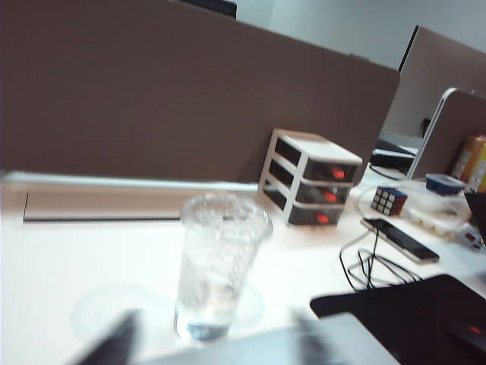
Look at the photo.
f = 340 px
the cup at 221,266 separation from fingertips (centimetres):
24.3
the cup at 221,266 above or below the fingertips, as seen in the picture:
above
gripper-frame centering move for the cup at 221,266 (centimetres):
2.0 left / 15.3 down
